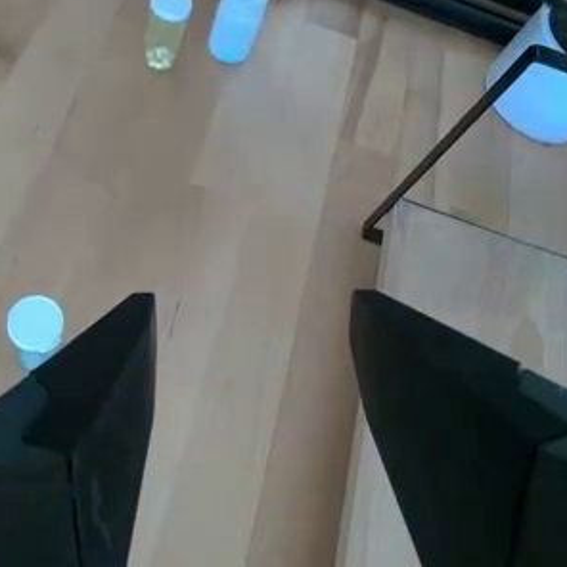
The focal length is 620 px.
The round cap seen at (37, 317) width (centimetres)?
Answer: 2.6 centimetres
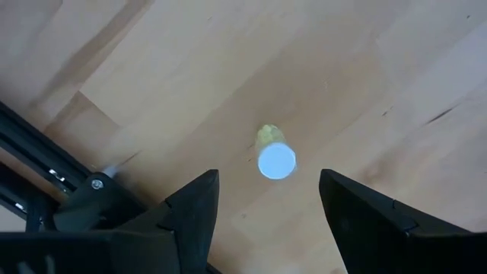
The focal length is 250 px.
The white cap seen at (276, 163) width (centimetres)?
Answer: 2.7 centimetres
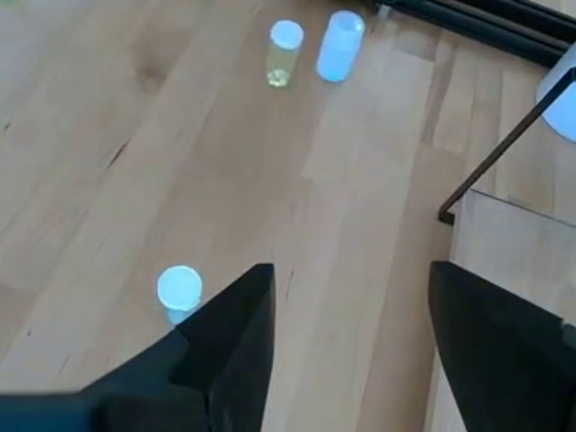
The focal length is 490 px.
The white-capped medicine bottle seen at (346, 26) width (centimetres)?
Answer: 3.3 centimetres
